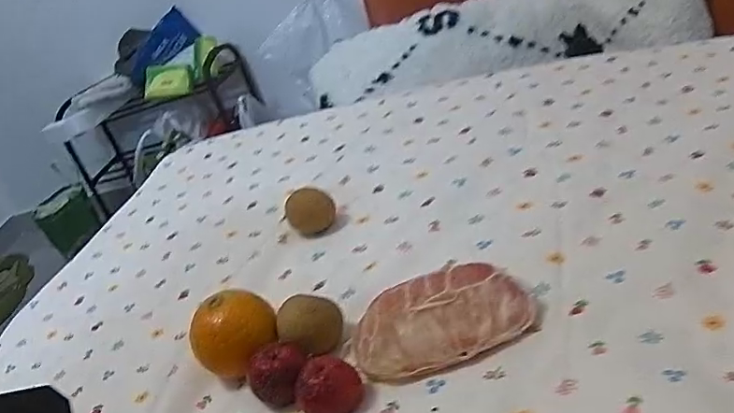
Question: Which of the two, the red fruit at (332, 390) or the peeled pomelo segment, is physically smaller?
Answer: red fruit

Question: Keeping the peeled pomelo segment where it is, which way must the small brown fruit at (311, 321) be moved to reach it, right or left?
Answer: right

Question: What camera-frame translation would place the small brown fruit at (311, 321) exactly where the red fruit at (332, 390) is (left/right, up/down, forward/back)? Give it in cm. Use signs: + is right and down and forward.
Answer: [1.0, 2.4, -3.1]

Question: Measured from the red fruit at (332, 390), is the peeled pomelo segment up or down in the camera frame?
Answer: up

